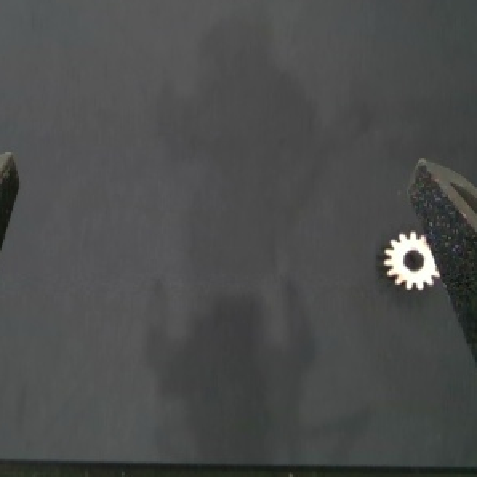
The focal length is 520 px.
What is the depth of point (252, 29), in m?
0.46
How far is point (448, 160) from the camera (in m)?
0.41
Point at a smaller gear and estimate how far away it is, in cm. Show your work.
Location: (412, 266)
Edge pixels: (399, 236), (418, 289)
Span in pixels = sqrt((418 - 399)^2 + (289 - 236)^2) = 56 px
Physical span ≈ 4.2 cm
Distance from the camera = focal length * physical span / span in pixels = 520 * 4.2 / 56 = 39.0 cm
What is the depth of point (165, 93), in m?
0.46
